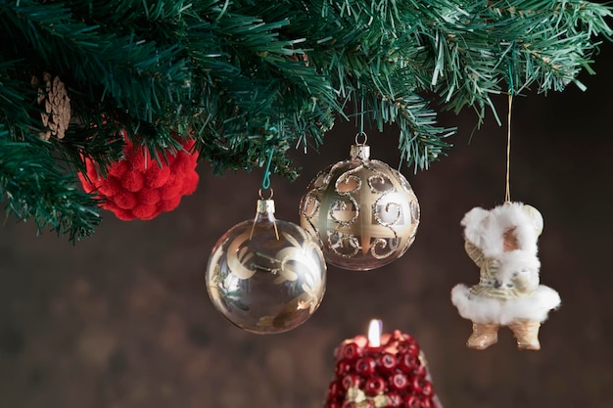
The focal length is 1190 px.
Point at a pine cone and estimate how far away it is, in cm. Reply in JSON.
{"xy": [53, 106], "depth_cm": 70.4}
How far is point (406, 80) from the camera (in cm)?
77.3
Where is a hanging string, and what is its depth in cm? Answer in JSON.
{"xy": [508, 135], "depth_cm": 86.1}
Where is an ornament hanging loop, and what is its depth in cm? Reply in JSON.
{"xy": [267, 172], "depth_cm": 78.0}
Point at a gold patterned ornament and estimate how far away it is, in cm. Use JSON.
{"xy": [266, 273], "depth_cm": 75.8}
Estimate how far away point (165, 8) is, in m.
0.67
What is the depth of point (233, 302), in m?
0.77
